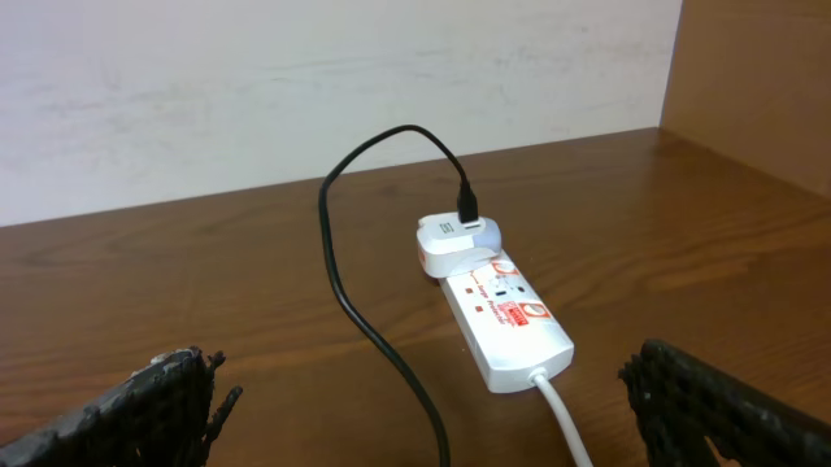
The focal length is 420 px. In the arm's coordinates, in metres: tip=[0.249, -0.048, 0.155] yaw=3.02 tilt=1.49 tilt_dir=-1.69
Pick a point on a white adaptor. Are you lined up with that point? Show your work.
White adaptor: at (455, 240)
Where the gripper would land if lowered vertically: below the picture
Offset right in the picture ≈ 0.026 m
Offset up in the picture ≈ 0.235 m
Picture right, in the arm's axes = (cos(yaw), sin(yaw)) = (cos(3.02), sin(3.02)) = (-0.993, 0.121)
Picture up, in the arm's axes = (-sin(yaw), cos(yaw)) = (-0.121, -0.993)
Move = offset right × picture right + offset up × picture up = 0.026 × (-0.993, 0.121) + 0.235 × (-0.121, -0.993) = (-0.054, -0.230) m
Target = tip + move = (0.249, -0.048) + (-0.054, -0.230) = (0.195, -0.278) m
Length of the move = √((-0.054)² + (-0.230)²) = 0.236 m
Lined up (within 0.02 m)? 0.236 ≥ 0.02, so no
